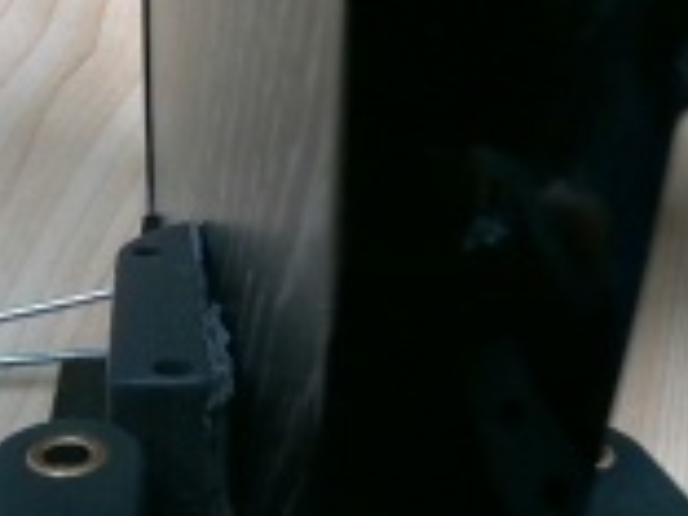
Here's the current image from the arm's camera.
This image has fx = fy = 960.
### How far back from the lens is the spot at (258, 244)?
It's about 0.077 metres away.

### Depth of the spot at (531, 482) from the viewer?
Around 0.059 metres.

### From this vantage point, how far off is the spot at (280, 116)?
Roughly 0.067 metres.

### How far from the camera would you say the spot at (271, 513) is?
0.072 metres from the camera.

### Range to the spot at (315, 183)?
Roughly 0.056 metres from the viewpoint.

### ok so the spot at (632, 491) and the spot at (86, 341), which one is further away from the camera in this shot
The spot at (86, 341) is deeper.

